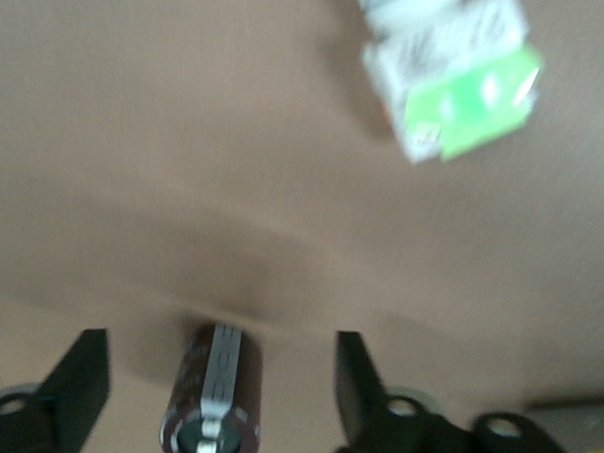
**Question:** In the tool frame, what is the left/right and up/down move toward the capacitor in millimetres? Tell me briefly.
**Answer:** Move the gripper 1 millimeter left and 4 millimeters down.

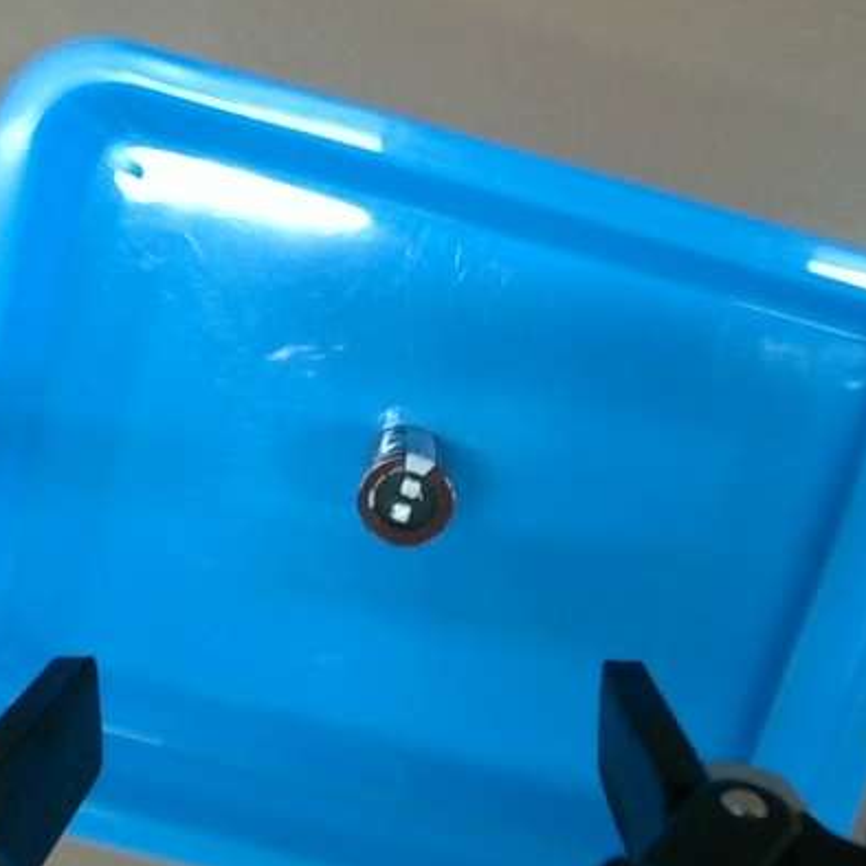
**Question:** In the tool frame, what is the left/right and up/down move toward the blue tray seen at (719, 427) in millimetres? Tell me briefly.
**Answer:** Move the gripper 122 millimeters right and 36 millimeters up.

